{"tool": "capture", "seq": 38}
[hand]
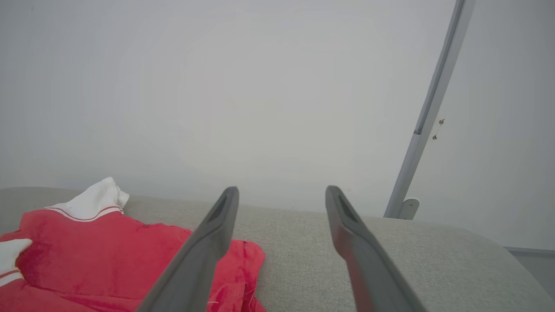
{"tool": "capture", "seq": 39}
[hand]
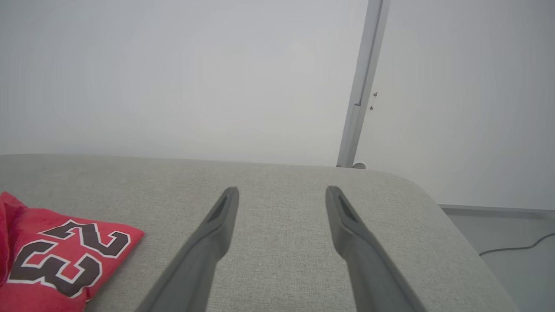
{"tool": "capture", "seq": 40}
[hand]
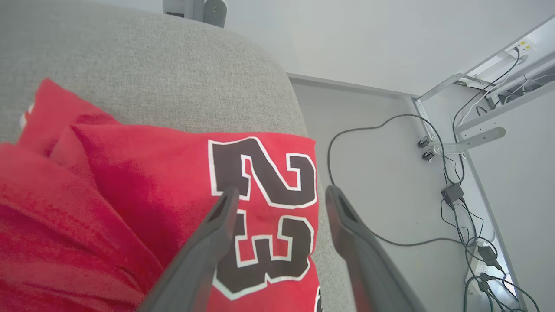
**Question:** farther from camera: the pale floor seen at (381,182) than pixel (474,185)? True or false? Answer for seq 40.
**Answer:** False.

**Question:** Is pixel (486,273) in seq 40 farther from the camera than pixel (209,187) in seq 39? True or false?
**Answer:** True.

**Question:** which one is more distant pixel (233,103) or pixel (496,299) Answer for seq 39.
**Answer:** Pixel (233,103).

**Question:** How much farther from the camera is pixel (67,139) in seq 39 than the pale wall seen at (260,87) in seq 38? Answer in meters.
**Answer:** 0.193 m.

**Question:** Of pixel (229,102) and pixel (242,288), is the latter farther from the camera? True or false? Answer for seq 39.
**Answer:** False.

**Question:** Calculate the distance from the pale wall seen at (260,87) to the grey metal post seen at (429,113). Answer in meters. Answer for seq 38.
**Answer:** 0.402 m.

